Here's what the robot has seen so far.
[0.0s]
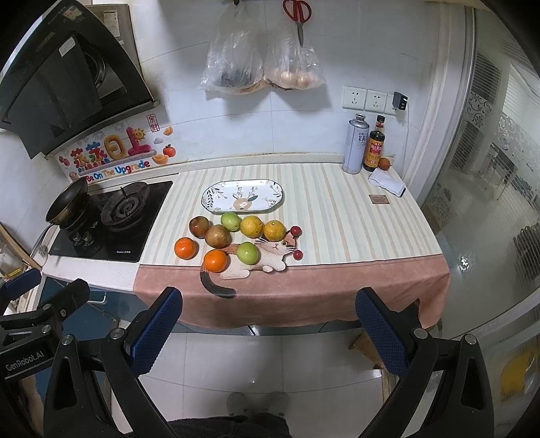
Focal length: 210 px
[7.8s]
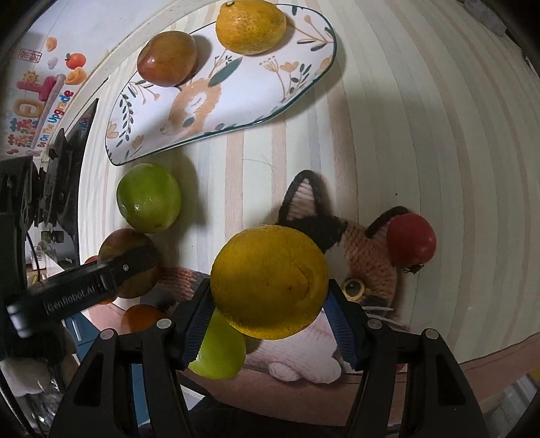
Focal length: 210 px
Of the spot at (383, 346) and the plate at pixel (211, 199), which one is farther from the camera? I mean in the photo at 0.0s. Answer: plate at pixel (211, 199)
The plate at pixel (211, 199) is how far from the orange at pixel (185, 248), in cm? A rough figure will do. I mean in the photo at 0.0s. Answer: 23
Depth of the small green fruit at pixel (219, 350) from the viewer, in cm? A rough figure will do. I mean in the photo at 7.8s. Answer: 12
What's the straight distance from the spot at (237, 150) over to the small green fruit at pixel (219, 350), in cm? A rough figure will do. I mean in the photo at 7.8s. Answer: 15
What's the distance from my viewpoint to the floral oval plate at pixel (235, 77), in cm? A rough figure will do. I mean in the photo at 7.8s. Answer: 15
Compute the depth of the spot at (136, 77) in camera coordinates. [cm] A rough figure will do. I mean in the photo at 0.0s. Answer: 42
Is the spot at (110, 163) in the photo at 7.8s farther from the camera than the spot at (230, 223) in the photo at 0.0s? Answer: no
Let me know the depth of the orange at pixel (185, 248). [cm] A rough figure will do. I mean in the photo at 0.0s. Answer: 55
